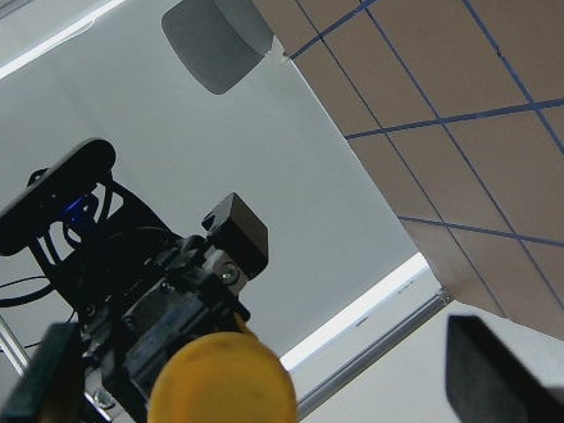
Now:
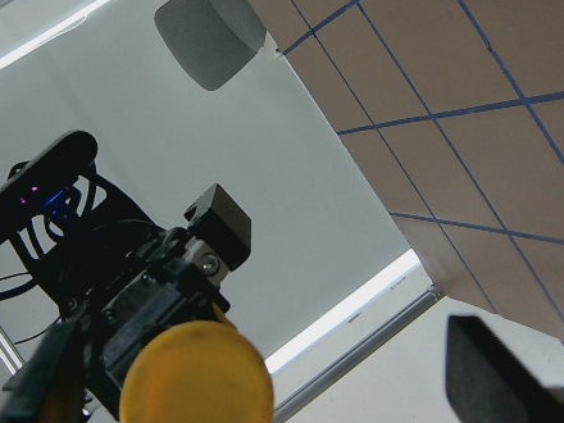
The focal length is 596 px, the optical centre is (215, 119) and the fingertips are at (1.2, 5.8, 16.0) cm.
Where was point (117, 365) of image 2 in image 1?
[141, 374]
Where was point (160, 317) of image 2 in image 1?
[183, 326]
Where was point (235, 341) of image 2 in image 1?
[258, 352]
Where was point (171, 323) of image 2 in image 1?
[195, 334]
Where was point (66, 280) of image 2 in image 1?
[84, 286]
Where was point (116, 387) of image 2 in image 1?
[141, 396]
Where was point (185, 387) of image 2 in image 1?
[212, 397]
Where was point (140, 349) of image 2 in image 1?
[166, 359]
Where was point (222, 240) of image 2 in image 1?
[241, 250]
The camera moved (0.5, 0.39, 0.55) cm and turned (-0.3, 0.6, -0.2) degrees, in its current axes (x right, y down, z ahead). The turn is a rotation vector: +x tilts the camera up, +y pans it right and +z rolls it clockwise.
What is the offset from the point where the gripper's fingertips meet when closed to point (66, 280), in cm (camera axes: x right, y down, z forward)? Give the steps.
Match in image 1: (84, 286)
Lens distortion: small, but the point shifts too little to triangulate reliably
Estimated depth: about 31.3 cm
Right of the camera = (x - centre x) * depth / focal length = (66 - 215) * 31.3 / 596 = -7.8 cm
Down from the camera = (y - centre y) * depth / focal length = (280 - 119) * 31.3 / 596 = 8.5 cm
From the fingertips = (right, down, depth) - fingertips = (-7.8, 8.5, 31.3) - (1.2, 5.8, 16.0) = (-9.0, 2.7, 15.3) cm
Between the fingers? no
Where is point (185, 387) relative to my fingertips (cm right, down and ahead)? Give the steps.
Match in image 1: (212, 397)
Lens distortion: small
Without the rotation = (212, 397) rotated by (0.3, -0.6, 0.2) degrees = (205, 393)
Parallax in x = 205 - 185 = 20 px
Pixels from centre = 205 - 215 = -10 px
Depth = (focal length * move right - pixels from centre * move ahead) / parallax = (596 * 0.5 - (-10) * 0.55) / 20 = (298 - (-5.5)) / 20 = 303.5 / 20 = 15.2 cm
Right of the camera = (x - centre x) * depth / focal length = (185 - 215) * 15.2 / 596 = -0.8 cm
Down from the camera = (y - centre y) * depth / focal length = (387 - 119) * 15.2 / 596 = 6.8 cm
From the fingertips = (right, down, depth) - fingertips = (-0.8, 6.8, 15.2) - (1.2, 5.8, 16.0) = (-2.0, 1.0, -0.8) cm
Between the fingers? maybe
